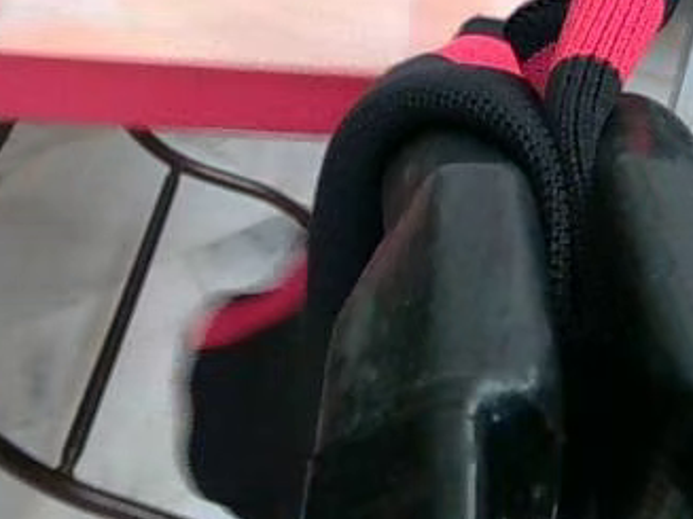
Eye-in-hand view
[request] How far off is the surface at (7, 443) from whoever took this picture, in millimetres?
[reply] 815 millimetres.
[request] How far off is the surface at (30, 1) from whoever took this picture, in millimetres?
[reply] 223 millimetres.
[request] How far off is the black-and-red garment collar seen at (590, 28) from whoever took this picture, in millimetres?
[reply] 83 millimetres.
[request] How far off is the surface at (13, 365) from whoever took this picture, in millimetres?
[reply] 965 millimetres.
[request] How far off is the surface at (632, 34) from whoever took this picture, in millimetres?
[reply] 83 millimetres.
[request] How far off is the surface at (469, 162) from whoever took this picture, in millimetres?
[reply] 75 millimetres.
